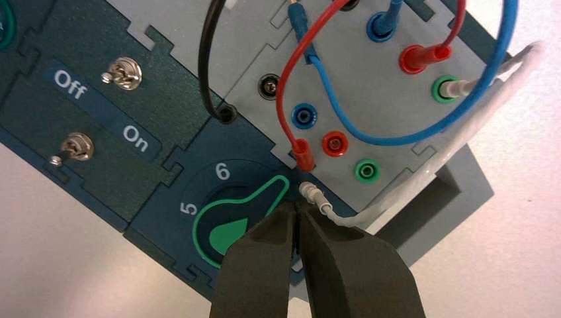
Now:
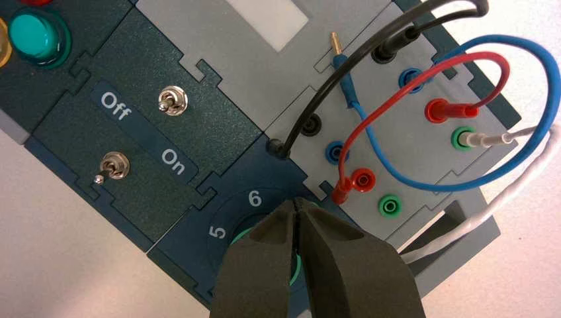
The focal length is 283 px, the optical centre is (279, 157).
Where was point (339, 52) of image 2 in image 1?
[293, 1]
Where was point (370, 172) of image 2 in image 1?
[342, 135]
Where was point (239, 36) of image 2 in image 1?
out of view
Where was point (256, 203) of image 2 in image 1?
[224, 176]
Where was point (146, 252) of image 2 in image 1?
[122, 232]
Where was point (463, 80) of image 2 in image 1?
[442, 21]
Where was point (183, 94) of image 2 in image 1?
[135, 65]
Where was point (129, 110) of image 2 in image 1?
[84, 88]
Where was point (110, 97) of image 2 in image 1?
[64, 76]
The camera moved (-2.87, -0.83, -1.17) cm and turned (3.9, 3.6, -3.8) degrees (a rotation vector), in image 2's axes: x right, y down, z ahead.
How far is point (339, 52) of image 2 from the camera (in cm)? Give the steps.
Match in image 1: (293, 1)
Lens distortion: small
With the camera's turn undone = (293, 1) rotated by (-3.9, -3.6, 3.8) degrees = (284, 26)
Shift in x = 284 − 339 = -55 px
Pixels from centre = 284 − 279 = 5 px
Depth = (focal length × move right − pixels from centre × move ahead) / shift = (283 × (-2.87) − 5 × (-1.17)) / (-55) = (-812.21 − (-5.85)) / (-55) = -806.36 / (-55) = 14.7 cm
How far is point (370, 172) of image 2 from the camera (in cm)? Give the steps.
Match in image 1: (342, 135)
Lens distortion: small
With the camera's turn undone = (342, 135) rotated by (-3.9, -3.6, 3.8) degrees = (324, 158)
Shift in x = 324 − 370 = -46 px
Pixels from centre = 324 − 279 = 45 px
Depth = (focal length × move right − pixels from centre × move ahead) / shift = (283 × (-2.87) − 45 × (-1.17)) / (-46) = (-812.21 − (-52.65)) / (-46) = -759.56 / (-46) = 16.5 cm
